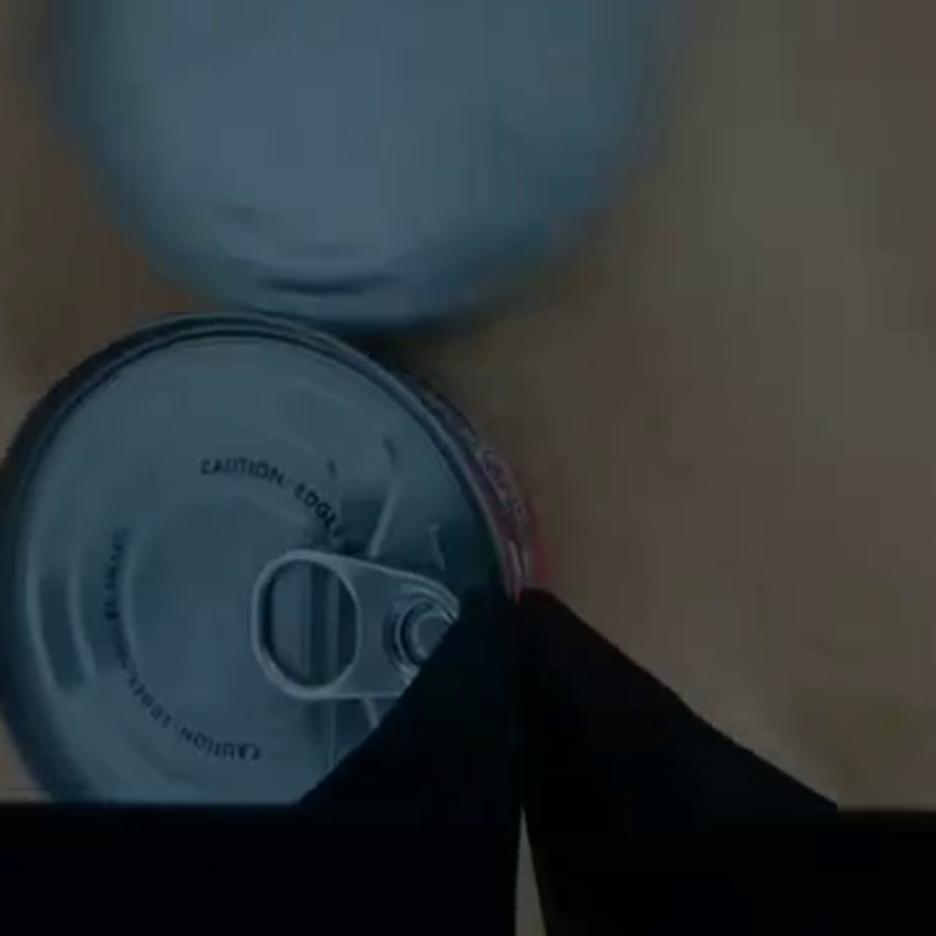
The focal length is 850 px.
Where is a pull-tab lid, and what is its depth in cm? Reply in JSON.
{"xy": [232, 469], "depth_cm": 12.6}
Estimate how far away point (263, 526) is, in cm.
12.6
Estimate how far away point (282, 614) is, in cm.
12.5
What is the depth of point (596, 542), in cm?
14.7
